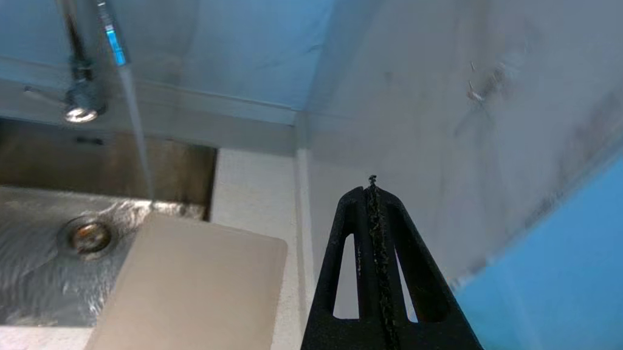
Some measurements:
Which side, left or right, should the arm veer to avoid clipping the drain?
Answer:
right
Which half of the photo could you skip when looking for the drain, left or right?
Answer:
right
